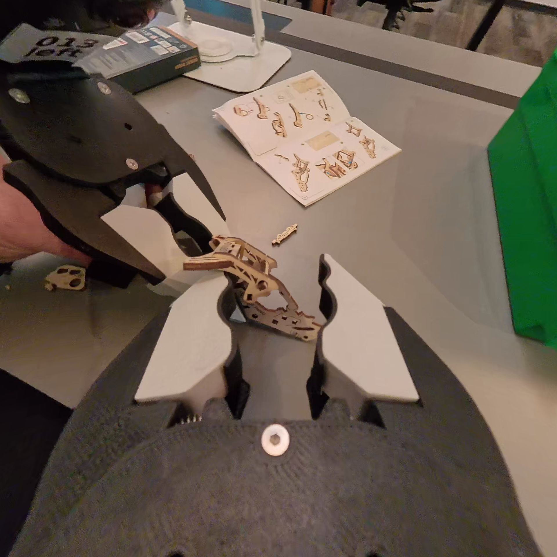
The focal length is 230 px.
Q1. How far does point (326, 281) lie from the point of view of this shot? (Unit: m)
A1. 0.106 m.

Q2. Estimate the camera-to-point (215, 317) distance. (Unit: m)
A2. 0.086 m.

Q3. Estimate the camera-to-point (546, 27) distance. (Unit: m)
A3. 2.480 m.

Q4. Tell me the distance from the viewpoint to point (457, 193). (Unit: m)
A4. 0.264 m.

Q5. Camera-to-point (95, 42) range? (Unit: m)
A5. 0.101 m.

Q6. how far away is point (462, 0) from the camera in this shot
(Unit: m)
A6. 2.709 m.

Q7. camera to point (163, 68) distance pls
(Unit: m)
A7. 0.318 m.

